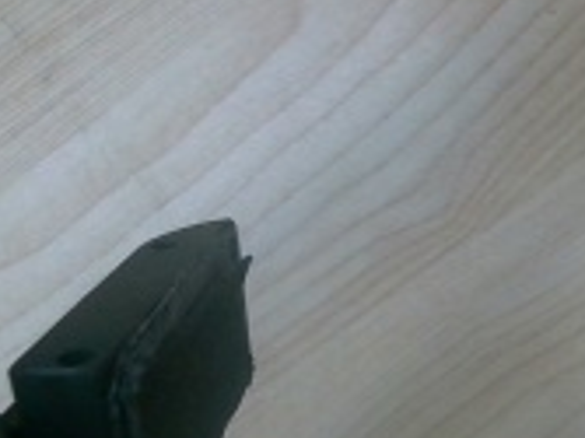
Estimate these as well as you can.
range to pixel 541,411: 171 mm
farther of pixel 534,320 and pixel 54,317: pixel 54,317
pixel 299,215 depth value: 198 mm
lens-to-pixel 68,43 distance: 226 mm
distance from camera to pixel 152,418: 80 mm
